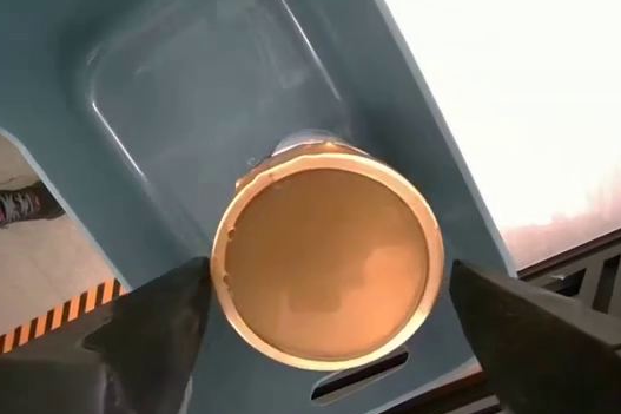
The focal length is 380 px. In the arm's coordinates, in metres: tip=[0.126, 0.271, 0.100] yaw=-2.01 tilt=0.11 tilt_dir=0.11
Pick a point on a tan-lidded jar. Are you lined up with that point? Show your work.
Tan-lidded jar: pixel (324, 264)
Going straight down, the gripper lands at: (334, 272)
Offset right in the picture ≈ -0.003 m
Offset up in the picture ≈ 0.005 m
Picture right, in the arm's axes = (cos(yaw), sin(yaw)) = (cos(-2.01), sin(-2.01)) = (-0.425, -0.905)
Picture up, in the arm's axes = (-sin(yaw), cos(yaw)) = (0.905, -0.425)
Move = offset right * picture right + offset up * picture up = -0.003 * (-0.425, -0.905) + 0.005 * (0.905, -0.425) = (0.006, 0.001) m
New position = tip + move = (0.126, 0.271) + (0.006, 0.001) = (0.132, 0.272) m
Length of the move = sqrt(0.006^2 + 0.001^2) = 0.006 m
Lined up (within 0.02 m)? 0.006 < 0.02, so yes
